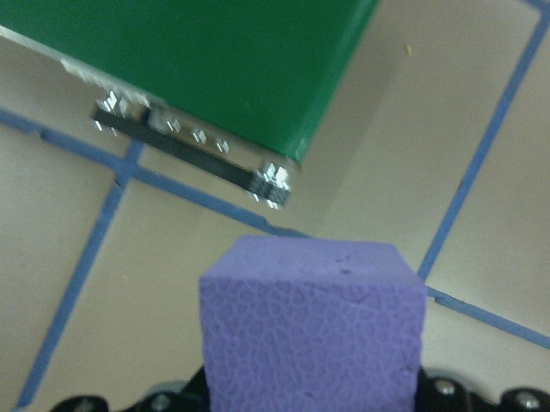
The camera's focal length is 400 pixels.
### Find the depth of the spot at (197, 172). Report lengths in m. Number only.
0.289

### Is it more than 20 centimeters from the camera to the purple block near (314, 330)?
Nope

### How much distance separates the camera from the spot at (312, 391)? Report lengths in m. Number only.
0.108

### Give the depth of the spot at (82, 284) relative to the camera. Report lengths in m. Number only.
0.292

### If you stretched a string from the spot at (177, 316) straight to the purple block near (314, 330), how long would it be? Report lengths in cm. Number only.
22.2

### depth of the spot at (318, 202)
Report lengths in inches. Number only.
11.9

